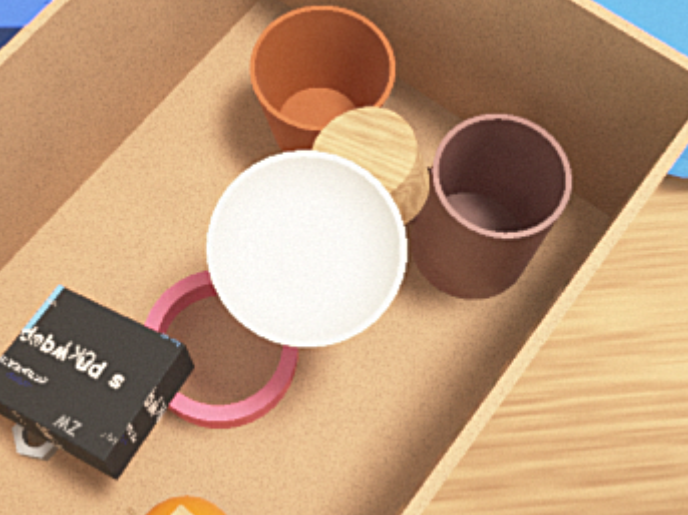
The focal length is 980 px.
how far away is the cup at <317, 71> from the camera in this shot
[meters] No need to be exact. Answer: Approximately 0.66 metres
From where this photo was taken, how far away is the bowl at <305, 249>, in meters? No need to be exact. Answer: Approximately 0.51 metres
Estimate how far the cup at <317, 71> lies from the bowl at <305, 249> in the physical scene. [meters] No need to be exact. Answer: Approximately 0.19 metres
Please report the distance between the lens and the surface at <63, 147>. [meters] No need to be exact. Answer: Approximately 0.59 metres
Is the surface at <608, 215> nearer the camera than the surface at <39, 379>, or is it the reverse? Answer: The surface at <39, 379>
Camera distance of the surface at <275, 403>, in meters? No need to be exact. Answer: Approximately 0.59 metres
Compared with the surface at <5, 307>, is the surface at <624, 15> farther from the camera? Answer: Yes
